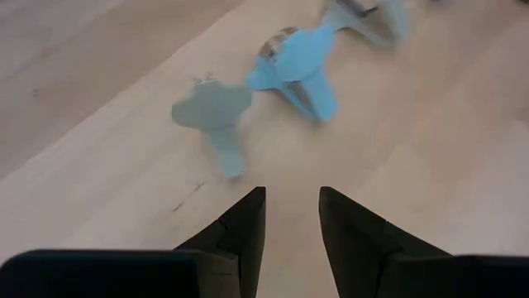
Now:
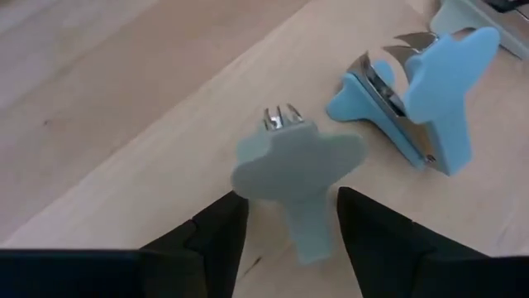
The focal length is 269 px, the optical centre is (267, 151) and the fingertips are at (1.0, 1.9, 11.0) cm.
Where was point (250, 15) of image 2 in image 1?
[192, 14]
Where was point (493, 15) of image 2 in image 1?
[358, 18]
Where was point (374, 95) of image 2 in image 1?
[273, 70]
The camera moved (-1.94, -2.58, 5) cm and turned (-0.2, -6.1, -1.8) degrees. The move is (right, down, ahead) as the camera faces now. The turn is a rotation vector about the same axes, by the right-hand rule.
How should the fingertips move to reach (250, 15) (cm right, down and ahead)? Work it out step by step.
In image 1: (192, 14)
Lens distortion: small
With the camera's turn undone = (192, 14) rotated by (0.2, 6.1, 1.8) degrees = (226, 14)
Shift in x = 226 − 250 = -24 px
Pixels from centre = 226 − 267 = -41 px
Depth = (focal length × move right − pixels from centre × move ahead) / shift = (269 × (-1.94) − (-41) × 5) / (-24) = (-521.86 − (-205)) / (-24) = -316.86 / (-24) = 13.2 cm
Right of the camera = (x − centre x) × depth / focal length = (250 − 267) × 13.2 / 269 = -0.8 cm
Down from the camera = (y − centre y) × depth / focal length = (15 − 151) × 13.2 / 269 = -6.7 cm
From the fingertips = (right, down, depth) − fingertips = (-0.8, -6.7, 13.2) − (1.0, 1.9, 11.0) = (-1.8, -8.6, 2.2) cm
Is that point where the fingertips would close? no
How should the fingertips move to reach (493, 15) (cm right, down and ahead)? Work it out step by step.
In image 1: (358, 18)
Lens distortion: small
With the camera's turn undone = (358, 18) rotated by (0.2, 6.1, 1.8) degrees = (396, 14)
Shift in x = 396 − 493 = -97 px
Pixels from centre = 396 − 267 = 129 px
Depth = (focal length × move right − pixels from centre × move ahead) / shift = (269 × (-1.94) − 129 × 5) / (-97) = (-521.86 − 645) / (-97) = -1166.86 / (-97) = 12.0 cm
Right of the camera ≈ 10.2 cm
Down from the camera ≈ -6.1 cm
From the fingertips = (right, down, depth) − fingertips = (10.2, -6.1, 12.0) − (1.0, 1.9, 11.0) = (9.2, -8.0, 1.0) cm
Is that point where the fingertips would close? no
